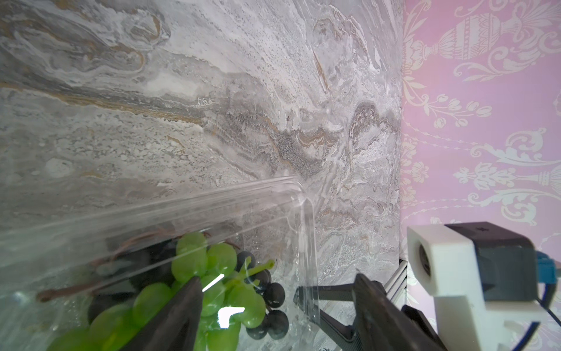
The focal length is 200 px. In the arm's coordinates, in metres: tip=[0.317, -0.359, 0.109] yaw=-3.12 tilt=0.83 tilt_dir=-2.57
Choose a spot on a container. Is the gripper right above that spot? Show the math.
Container: pixel (79, 265)
Going straight down, the gripper lands at: (200, 230)
Gap right in the image: about -0.071 m
Gap up in the image: about 0.001 m
Image right, in the arm's axes = (cos(yaw), sin(yaw)) = (cos(-3.12), sin(-3.12)) = (-1.000, -0.022)
Image up, in the arm's axes = (-sin(yaw), cos(yaw)) = (0.022, -1.000)
Move = gap right * image right + gap up * image up = -0.071 * (-1.000, -0.022) + 0.001 * (0.022, -1.000) = (0.071, 0.001) m
Target = tip + move = (0.317, -0.359) + (0.071, 0.001) = (0.388, -0.358) m
Length of the move = sqrt(0.071^2 + 0.001^2) = 0.071 m
Lined up (within 0.02 m)? 0.071 >= 0.02, so no
